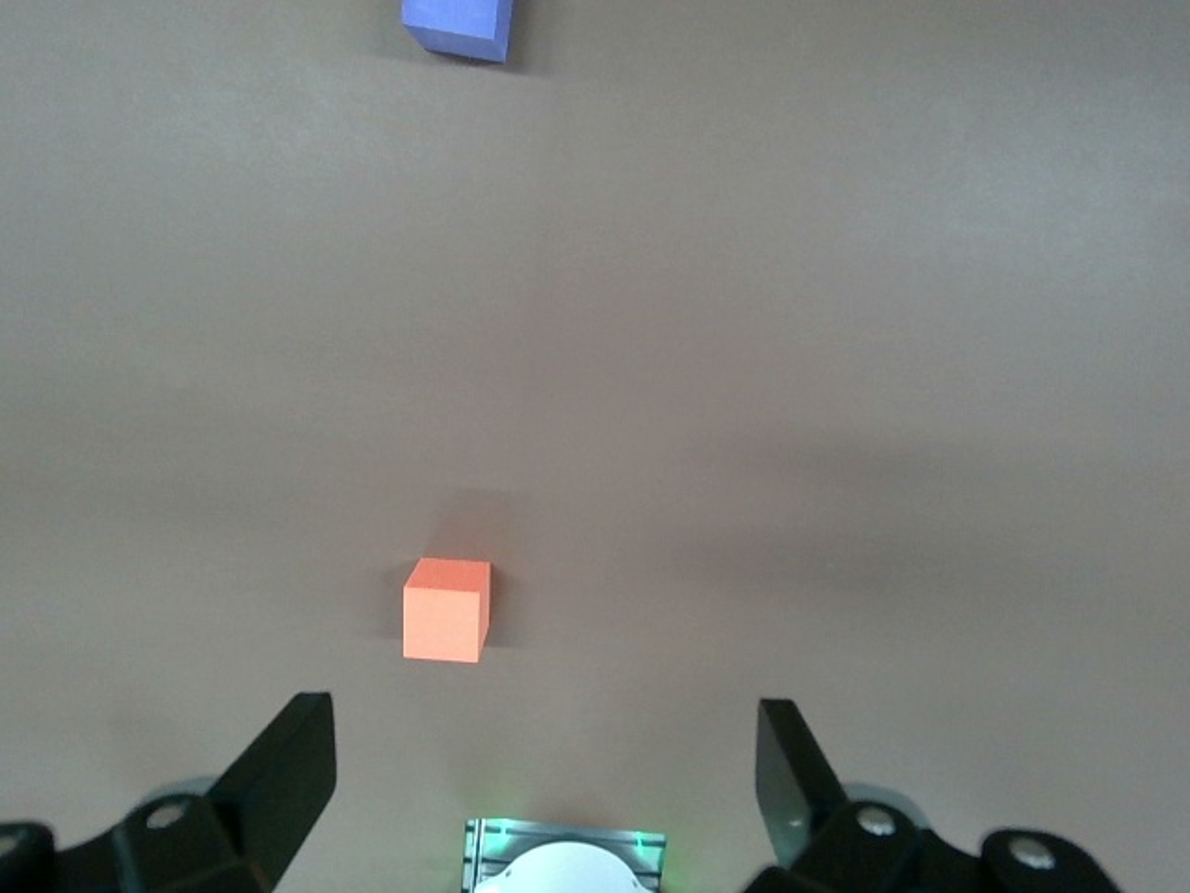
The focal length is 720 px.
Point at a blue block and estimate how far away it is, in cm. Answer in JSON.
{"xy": [469, 28], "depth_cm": 45.2}
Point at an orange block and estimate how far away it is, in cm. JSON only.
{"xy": [449, 594], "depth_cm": 56.3}
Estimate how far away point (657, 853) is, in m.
0.707
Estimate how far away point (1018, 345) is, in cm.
56.9
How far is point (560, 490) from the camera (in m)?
0.600
